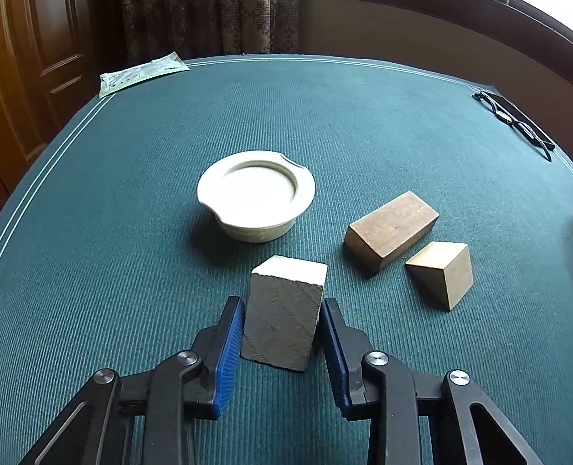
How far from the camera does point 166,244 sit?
0.504 feet

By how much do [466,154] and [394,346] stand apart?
0.221 meters

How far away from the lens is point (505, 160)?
0.239 meters

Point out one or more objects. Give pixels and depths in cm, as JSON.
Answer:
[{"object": "paper packet", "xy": [143, 72], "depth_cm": 34.9}, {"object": "tan wedge block", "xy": [444, 273], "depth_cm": 12.5}, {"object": "pale grey wedge block", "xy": [285, 318], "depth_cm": 10.9}, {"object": "brown rectangular block", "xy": [391, 232], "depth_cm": 14.6}, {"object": "white round dish", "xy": [255, 194], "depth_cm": 15.3}]

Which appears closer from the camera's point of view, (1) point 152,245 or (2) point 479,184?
(1) point 152,245

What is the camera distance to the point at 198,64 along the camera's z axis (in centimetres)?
37.5

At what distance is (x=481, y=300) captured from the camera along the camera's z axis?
0.134m

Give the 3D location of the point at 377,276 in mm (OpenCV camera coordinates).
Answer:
(49, 24, 144)

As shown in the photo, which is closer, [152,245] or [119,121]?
[152,245]

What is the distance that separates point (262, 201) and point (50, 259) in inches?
5.94

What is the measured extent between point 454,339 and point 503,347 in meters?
0.036

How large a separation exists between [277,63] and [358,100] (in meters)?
0.161

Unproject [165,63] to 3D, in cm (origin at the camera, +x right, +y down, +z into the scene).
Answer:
(-19.9, -28.1, 37.2)

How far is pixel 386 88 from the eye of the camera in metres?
0.328

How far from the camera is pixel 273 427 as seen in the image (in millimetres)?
95

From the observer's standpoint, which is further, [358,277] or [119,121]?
[119,121]

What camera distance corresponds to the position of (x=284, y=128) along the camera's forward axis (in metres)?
0.240

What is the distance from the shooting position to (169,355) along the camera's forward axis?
0.112 metres
